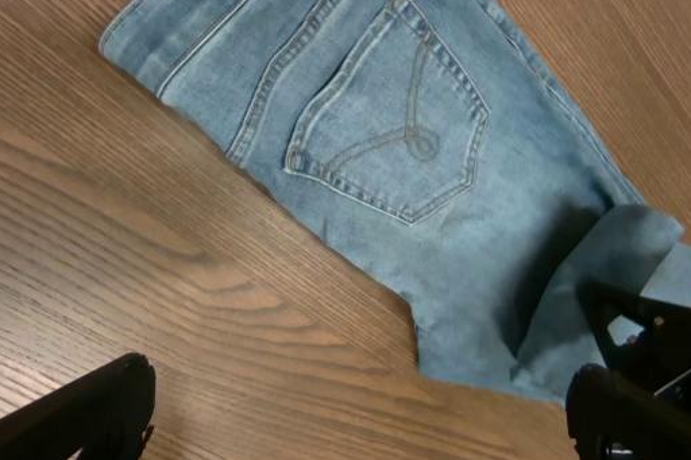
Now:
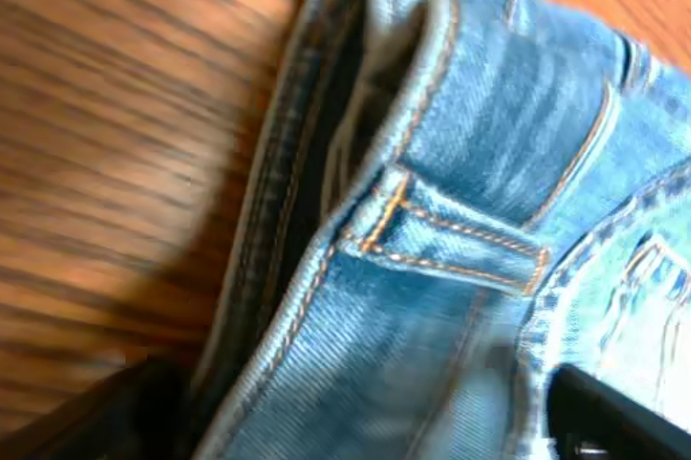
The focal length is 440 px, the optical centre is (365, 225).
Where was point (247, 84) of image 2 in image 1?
out of view
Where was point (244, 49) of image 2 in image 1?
out of view
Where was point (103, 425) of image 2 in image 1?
on the gripper
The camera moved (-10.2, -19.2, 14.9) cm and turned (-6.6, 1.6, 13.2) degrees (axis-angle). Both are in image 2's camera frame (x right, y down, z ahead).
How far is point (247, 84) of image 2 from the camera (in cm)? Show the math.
Same point in image 1: out of view, so can't triangulate
Estimated depth ≈ 9.3 cm
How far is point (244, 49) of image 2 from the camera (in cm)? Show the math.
Same point in image 1: out of view, so can't triangulate
Estimated depth ≈ 9.2 cm
